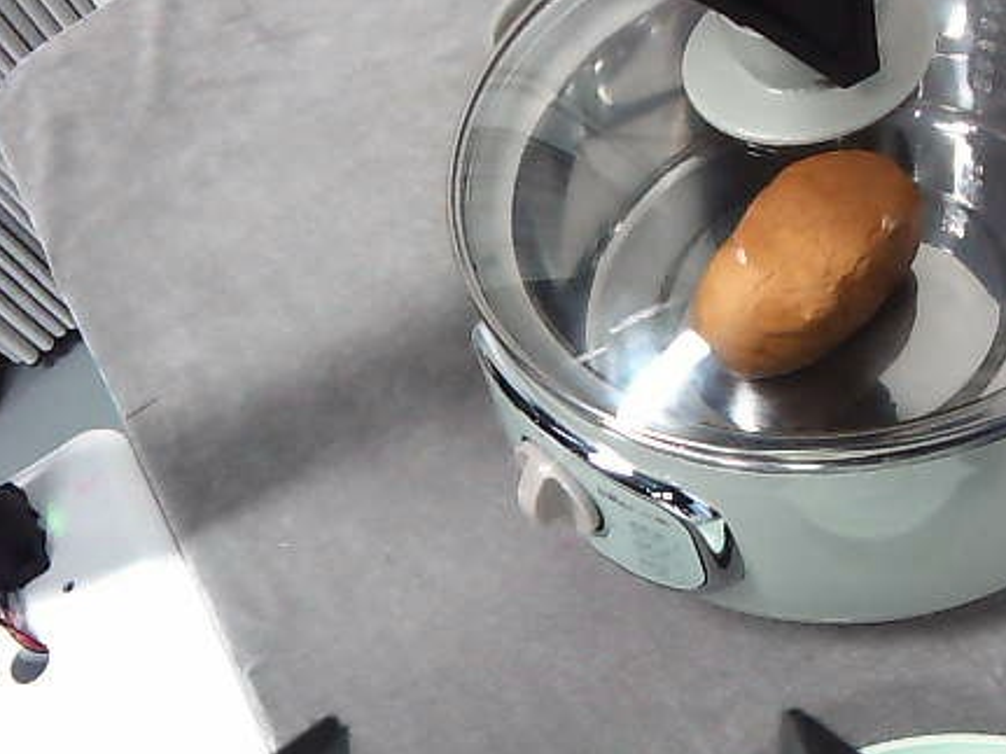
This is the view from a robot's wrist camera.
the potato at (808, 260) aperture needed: 2 inches
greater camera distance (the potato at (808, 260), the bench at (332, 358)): The bench
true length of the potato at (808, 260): 3 inches
